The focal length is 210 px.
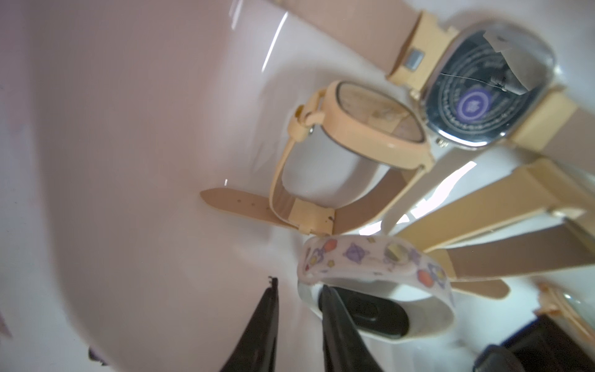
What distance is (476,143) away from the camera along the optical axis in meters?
0.077

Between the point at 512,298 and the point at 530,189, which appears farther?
the point at 512,298

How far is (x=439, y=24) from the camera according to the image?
0.213 feet

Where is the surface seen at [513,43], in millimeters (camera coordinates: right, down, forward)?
(65, -40, 63)

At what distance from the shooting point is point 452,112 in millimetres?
74

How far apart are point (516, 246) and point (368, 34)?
99 mm

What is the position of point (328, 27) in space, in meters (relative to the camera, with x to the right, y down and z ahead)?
(0.010, -0.047, 0.067)

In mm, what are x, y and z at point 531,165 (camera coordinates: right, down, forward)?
(84, -6, 75)

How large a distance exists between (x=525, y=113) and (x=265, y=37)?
3.59 inches

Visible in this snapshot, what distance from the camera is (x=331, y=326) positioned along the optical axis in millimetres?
71

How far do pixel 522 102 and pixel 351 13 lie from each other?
6.3cm

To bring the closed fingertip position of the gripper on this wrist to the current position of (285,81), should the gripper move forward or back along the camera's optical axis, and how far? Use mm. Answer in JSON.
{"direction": "back", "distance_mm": 20}

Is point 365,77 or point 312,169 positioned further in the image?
point 312,169

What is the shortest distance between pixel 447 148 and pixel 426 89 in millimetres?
24

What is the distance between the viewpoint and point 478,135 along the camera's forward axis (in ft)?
0.249

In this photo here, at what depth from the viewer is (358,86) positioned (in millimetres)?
72

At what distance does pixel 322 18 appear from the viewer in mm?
65

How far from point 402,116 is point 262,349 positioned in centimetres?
8.6

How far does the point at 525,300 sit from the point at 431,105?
0.366 feet

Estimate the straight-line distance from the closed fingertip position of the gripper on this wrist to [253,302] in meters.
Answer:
0.061

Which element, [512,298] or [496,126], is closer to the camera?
[496,126]

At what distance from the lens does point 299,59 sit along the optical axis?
7.1 cm

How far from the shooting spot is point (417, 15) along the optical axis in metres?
0.065

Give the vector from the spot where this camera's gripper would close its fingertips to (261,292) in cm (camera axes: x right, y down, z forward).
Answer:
(-2.4, 1.7, 4.1)

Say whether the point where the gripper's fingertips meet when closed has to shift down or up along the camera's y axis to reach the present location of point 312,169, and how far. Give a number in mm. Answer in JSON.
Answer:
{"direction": "up", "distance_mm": 56}
